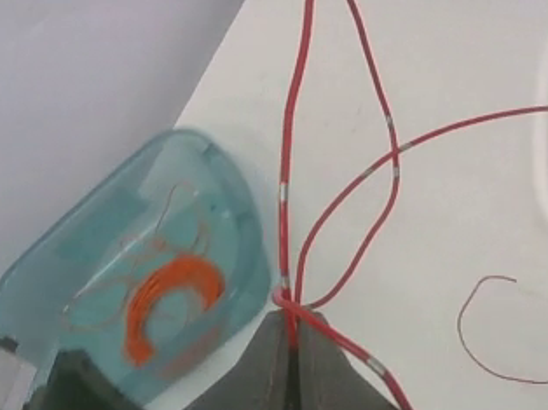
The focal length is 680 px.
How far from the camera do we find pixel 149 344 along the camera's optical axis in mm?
748

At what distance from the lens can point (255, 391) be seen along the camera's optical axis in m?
0.09

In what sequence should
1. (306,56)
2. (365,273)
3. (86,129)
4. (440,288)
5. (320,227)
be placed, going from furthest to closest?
(86,129)
(306,56)
(320,227)
(365,273)
(440,288)

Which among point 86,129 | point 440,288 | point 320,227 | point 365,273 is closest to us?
point 440,288

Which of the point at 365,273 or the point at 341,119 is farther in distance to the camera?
the point at 341,119

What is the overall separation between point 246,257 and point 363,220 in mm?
119

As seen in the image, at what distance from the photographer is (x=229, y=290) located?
65.9cm

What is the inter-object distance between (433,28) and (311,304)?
1.041 feet

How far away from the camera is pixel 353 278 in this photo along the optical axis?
0.65 metres

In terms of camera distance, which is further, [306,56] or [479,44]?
[306,56]

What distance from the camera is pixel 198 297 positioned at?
29.00 inches

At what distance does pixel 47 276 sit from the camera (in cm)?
83.4

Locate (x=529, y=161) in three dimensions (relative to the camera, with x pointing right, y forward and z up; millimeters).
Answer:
(226, 595, 39)

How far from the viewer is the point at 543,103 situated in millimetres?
511

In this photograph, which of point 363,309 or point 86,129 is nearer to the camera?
point 363,309

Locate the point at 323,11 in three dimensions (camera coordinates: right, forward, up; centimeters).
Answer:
(6.1, 82.9, 23.2)

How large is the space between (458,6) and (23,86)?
494mm

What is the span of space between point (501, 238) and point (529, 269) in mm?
39

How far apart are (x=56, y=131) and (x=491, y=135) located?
1.695 feet

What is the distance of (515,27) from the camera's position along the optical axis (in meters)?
0.67

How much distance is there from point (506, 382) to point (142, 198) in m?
0.46

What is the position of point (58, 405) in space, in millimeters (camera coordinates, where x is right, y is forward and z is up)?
(-129, 406, -120)

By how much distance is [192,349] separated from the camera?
67.7 centimetres
